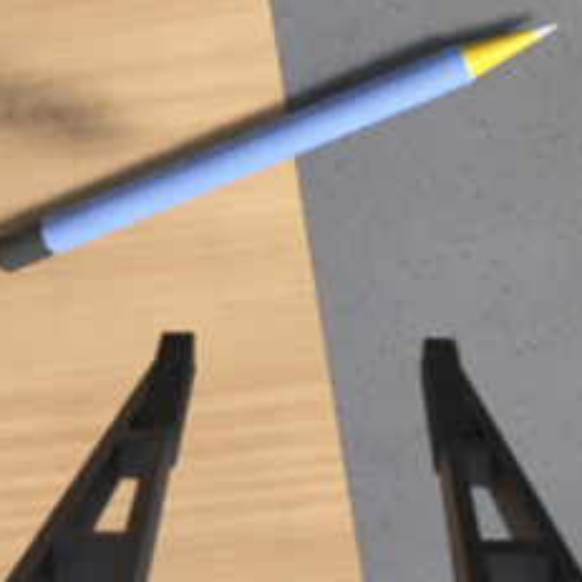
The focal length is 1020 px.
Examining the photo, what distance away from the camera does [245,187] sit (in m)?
0.24

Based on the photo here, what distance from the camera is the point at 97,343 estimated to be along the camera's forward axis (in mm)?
269

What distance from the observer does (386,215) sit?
9.80 inches

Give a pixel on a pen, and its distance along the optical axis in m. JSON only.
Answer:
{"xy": [258, 149], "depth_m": 0.230}

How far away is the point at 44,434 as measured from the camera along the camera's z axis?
28.4 cm

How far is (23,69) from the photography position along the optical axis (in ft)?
0.75

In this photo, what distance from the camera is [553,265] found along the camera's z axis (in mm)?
256
